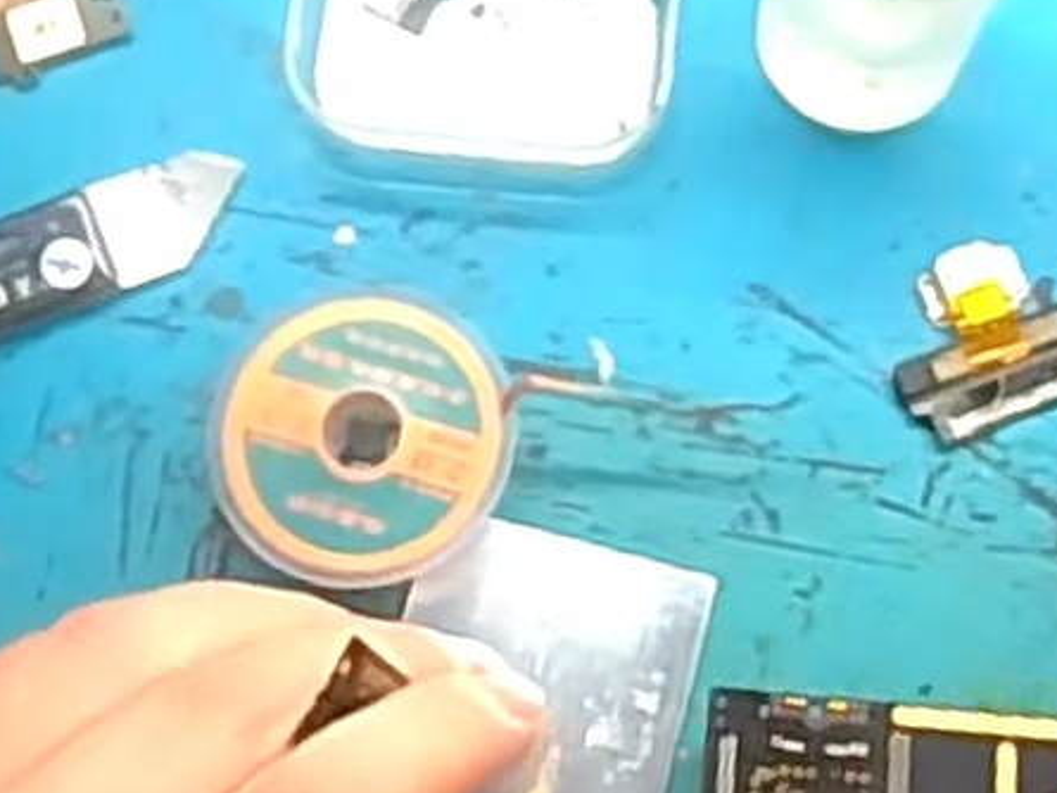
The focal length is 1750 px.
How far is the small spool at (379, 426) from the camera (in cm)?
27.0
